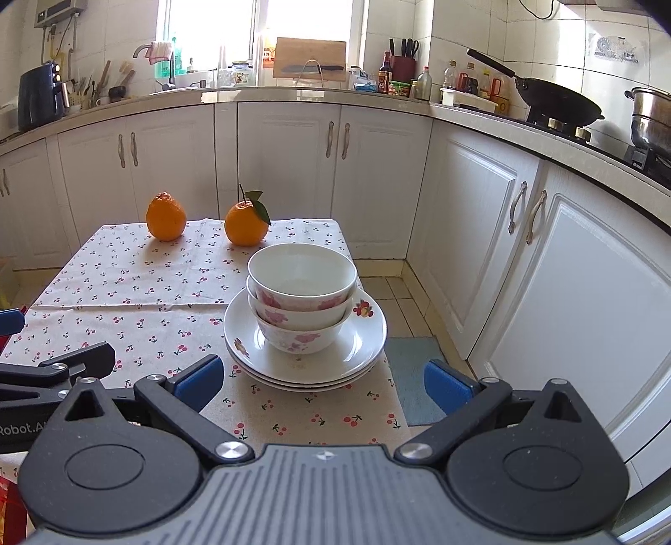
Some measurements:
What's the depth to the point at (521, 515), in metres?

0.031

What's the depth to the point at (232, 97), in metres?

0.909

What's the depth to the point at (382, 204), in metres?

1.268

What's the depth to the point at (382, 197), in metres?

1.248

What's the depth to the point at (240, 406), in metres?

0.294

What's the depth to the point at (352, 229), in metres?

1.329

